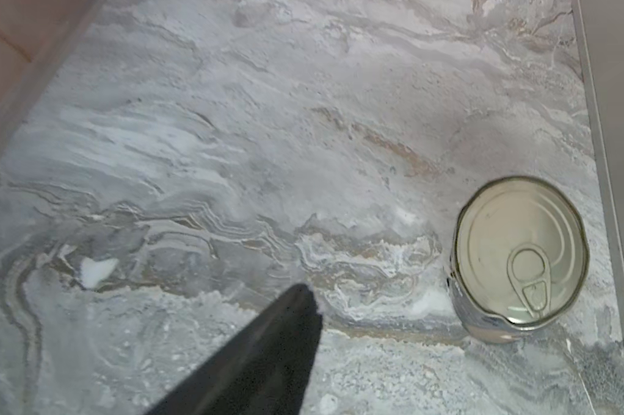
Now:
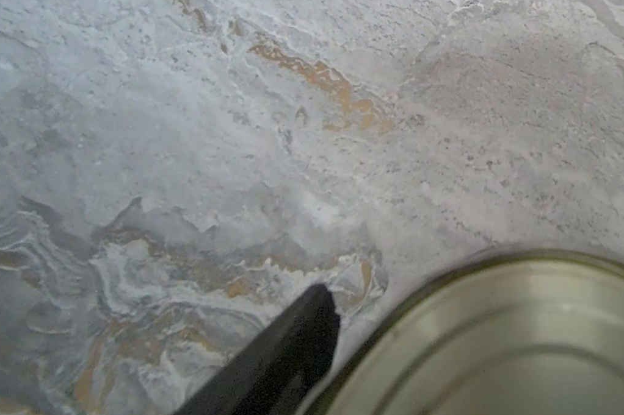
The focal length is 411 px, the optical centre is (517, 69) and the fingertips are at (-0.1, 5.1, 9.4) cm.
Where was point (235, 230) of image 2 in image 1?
[364, 227]
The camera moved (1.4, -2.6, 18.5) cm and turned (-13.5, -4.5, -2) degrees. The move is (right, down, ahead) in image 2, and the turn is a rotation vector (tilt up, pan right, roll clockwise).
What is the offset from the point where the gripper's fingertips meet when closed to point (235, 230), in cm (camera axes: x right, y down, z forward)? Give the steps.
In image 1: (364, 227)
Lens distortion: small
Corrected for the turn = (364, 227) rotated by (13.5, 4.5, 2) degrees = (404, 116)
Parallax in x = 404 - 235 = 169 px
Pixels from centre = 404 - 517 = -113 px
Depth = (focal length * move right - pixels from centre * move ahead) / parallax = (411 * 1.4 - (-113) * 18.5) / 169 = (575.4 - (-2090.5)) / 169 = 2665.9 / 169 = 15.8 cm
Right of the camera ~ -10.9 cm
Down from the camera ~ 5.7 cm
Offset = (right, down, depth) - fingertips = (-10.9, 5.7, 15.8) - (-0.1, 5.1, 9.4) = (-10.8, 0.6, 6.4) cm
Between the fingers? no
